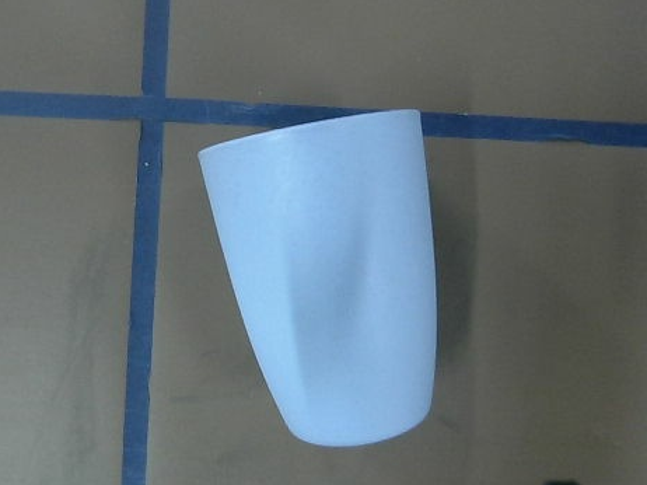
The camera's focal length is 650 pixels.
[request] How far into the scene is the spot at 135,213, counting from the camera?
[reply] Estimated at 26.7 centimetres.
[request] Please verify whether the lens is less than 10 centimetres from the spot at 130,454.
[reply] No
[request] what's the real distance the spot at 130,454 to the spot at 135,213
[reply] approx 10.1 centimetres
